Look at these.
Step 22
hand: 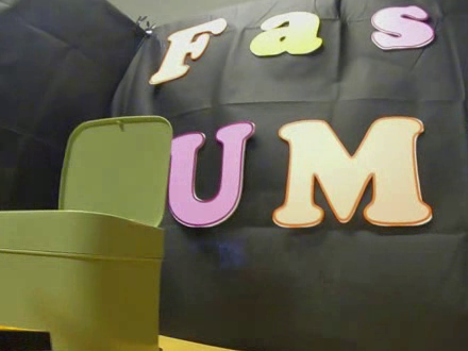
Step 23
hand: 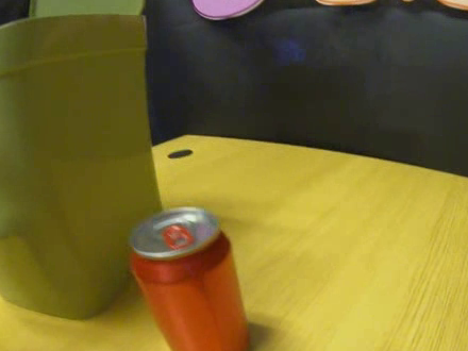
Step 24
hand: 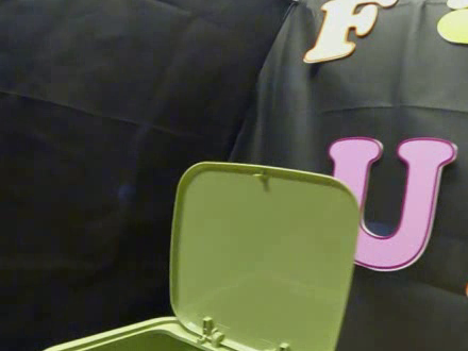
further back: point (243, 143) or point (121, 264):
Point (243, 143).
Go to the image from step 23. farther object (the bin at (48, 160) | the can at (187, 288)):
The bin.
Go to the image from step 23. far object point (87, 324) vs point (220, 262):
Point (87, 324).
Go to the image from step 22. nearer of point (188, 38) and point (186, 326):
Point (186, 326).
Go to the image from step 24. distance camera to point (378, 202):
68cm.
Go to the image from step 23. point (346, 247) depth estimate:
35cm.
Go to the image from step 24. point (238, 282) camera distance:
31cm.
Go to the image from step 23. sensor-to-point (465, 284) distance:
25cm.
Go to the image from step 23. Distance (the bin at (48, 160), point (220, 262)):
17cm.
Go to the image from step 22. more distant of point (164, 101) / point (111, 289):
Point (164, 101).
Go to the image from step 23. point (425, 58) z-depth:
50cm.
